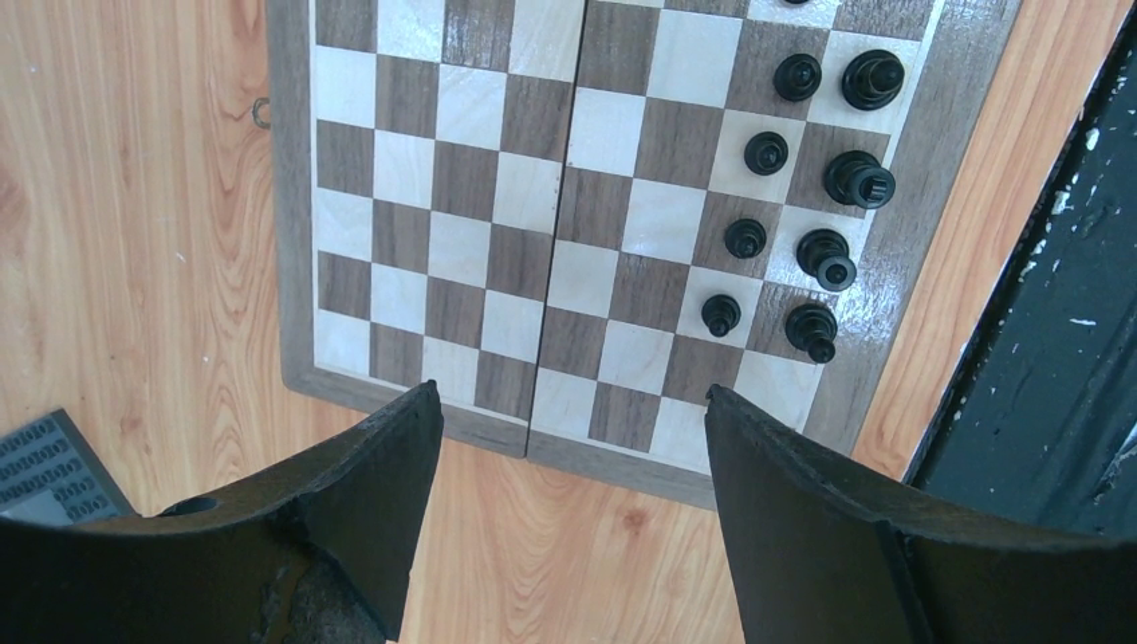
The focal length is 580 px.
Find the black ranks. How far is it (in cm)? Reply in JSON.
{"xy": [825, 255], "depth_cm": 19.7}
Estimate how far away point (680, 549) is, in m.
0.317
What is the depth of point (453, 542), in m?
0.357
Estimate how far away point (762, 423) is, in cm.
11.4
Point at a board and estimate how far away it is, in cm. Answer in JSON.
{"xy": [444, 228], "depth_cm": 26.2}
